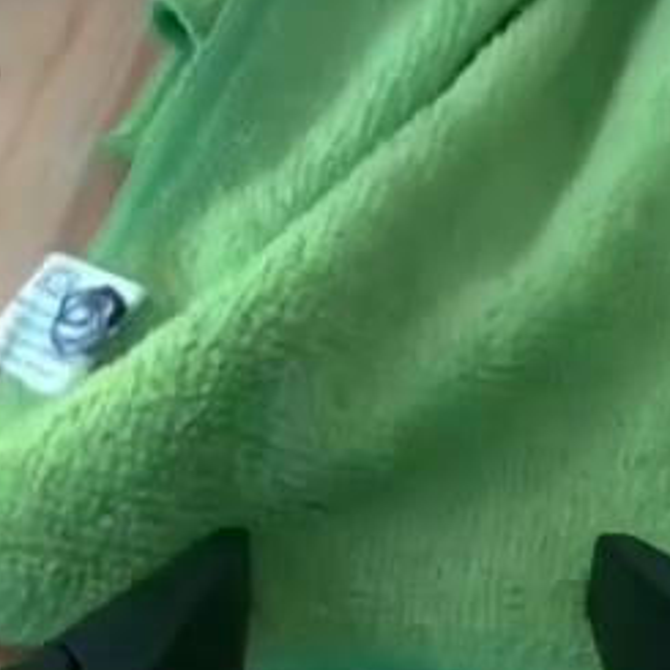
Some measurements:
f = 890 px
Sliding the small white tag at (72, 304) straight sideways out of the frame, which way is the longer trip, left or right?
right
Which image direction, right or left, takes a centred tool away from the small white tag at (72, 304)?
right
